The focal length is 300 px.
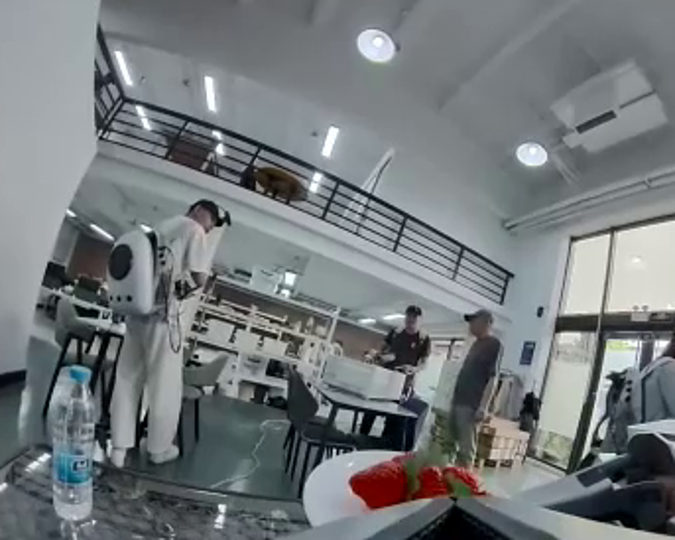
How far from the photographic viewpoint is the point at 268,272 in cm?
417.8

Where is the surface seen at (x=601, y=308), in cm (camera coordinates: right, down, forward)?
(368.3, 33.9, 314.2)

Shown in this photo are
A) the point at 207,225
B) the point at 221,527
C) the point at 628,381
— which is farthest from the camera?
the point at 207,225

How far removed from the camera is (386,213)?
16.413ft

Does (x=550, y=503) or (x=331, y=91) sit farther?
(x=331, y=91)

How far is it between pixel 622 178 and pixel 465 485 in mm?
5109

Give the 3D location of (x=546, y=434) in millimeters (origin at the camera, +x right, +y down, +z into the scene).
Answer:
(2968, 2352, 3150)

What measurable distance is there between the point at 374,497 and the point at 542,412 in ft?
15.85

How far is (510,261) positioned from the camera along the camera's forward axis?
5.28m

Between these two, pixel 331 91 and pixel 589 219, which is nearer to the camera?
pixel 589 219

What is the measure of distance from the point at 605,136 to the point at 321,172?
3955 millimetres

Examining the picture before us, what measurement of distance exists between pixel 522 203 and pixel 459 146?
169.7cm

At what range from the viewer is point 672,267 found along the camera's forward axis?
7.614 feet

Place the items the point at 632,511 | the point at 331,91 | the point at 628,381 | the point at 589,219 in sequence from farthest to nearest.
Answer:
1. the point at 331,91
2. the point at 589,219
3. the point at 628,381
4. the point at 632,511

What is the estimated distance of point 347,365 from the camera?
2.09m

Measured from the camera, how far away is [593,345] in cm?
305.5

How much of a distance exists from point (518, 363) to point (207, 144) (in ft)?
19.21

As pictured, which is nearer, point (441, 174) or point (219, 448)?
point (219, 448)

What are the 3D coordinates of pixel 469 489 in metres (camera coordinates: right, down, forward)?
(0.076, 0.140, 0.142)

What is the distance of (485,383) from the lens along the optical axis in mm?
1904

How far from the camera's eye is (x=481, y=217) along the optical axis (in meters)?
5.37

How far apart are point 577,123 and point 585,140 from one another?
1.455 ft

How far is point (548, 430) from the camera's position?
3136 millimetres
